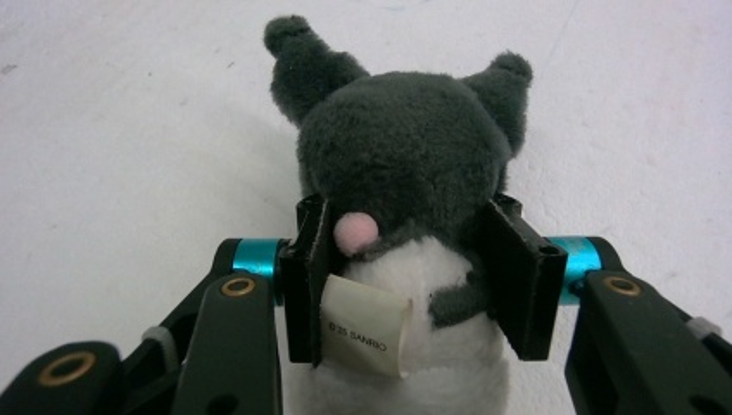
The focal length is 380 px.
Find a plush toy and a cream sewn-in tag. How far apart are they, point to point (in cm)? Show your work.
Plush toy: pixel (406, 173), depth ≈ 7.8 cm
Cream sewn-in tag: pixel (366, 325), depth ≈ 7.2 cm
Difference across the image ≈ 3.1 cm
Depth difference = 7.8 - 7.2 = 0.6 cm
Straight-line distance = √(difference across the image² + depth difference²) = √(3.1² + 0.6²) = 3.2 cm
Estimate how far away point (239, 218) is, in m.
0.16
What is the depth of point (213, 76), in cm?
19.9
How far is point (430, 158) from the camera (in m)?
0.08
